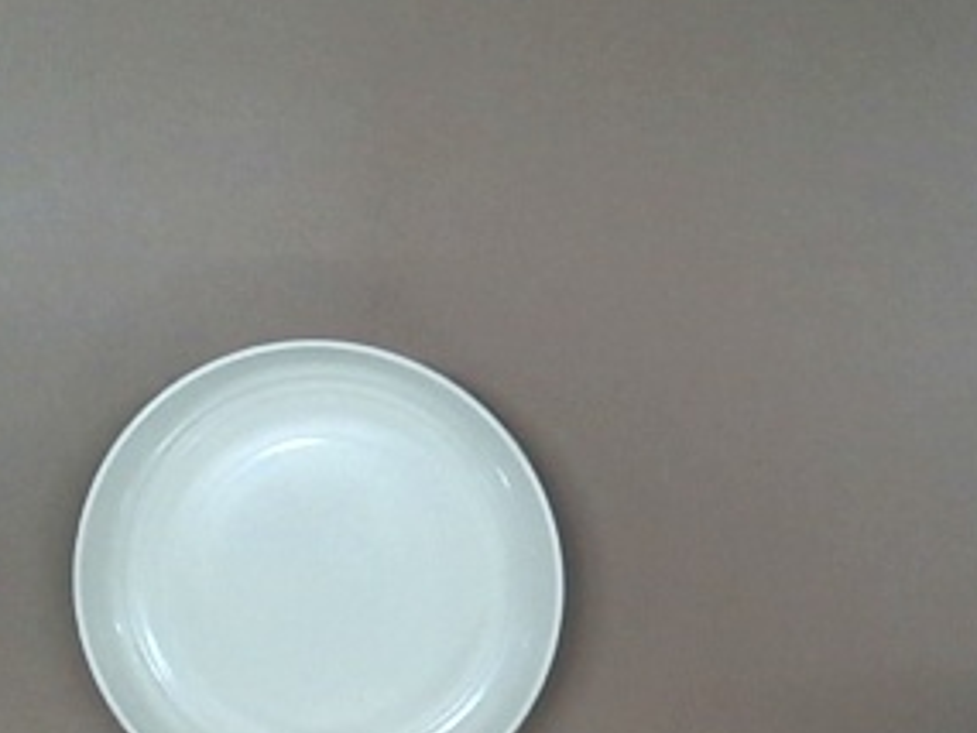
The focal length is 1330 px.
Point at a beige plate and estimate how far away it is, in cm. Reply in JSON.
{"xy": [323, 580], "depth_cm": 55.3}
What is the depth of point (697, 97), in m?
0.534
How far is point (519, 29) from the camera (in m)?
0.532
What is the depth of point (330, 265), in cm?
54.5
